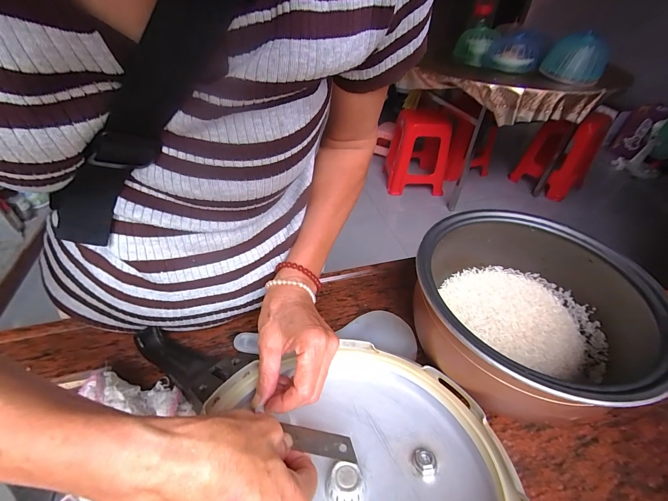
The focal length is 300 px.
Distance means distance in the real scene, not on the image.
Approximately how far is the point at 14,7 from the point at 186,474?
20.5 cm

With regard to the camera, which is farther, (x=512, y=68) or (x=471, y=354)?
(x=512, y=68)

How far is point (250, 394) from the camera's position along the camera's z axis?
10.47 inches

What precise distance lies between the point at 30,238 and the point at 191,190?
6.633 feet

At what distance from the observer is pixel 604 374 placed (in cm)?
28.2

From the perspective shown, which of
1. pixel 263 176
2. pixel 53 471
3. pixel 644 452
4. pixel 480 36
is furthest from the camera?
pixel 480 36

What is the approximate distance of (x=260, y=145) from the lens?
0.206 metres

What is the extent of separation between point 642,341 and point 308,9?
34.5 centimetres

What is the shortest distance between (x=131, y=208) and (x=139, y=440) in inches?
6.51

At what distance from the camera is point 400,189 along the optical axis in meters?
1.884

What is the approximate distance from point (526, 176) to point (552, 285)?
1.760 meters

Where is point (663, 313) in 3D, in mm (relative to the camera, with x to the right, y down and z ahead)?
(259, 49, 239)

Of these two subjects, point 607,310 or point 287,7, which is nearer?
point 287,7

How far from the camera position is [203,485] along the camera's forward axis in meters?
0.141

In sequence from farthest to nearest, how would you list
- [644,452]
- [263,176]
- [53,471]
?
1. [644,452]
2. [263,176]
3. [53,471]

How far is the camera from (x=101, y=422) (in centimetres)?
13.8

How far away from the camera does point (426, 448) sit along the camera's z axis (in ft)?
0.805

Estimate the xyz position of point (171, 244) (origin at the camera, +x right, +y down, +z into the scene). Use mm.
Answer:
(-137, -5, 255)

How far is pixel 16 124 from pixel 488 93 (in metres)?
1.386

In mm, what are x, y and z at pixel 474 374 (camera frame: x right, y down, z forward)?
(110, 97, 237)

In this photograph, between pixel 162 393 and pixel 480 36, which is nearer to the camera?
pixel 162 393

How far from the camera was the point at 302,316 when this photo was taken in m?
0.261

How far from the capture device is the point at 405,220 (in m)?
1.857
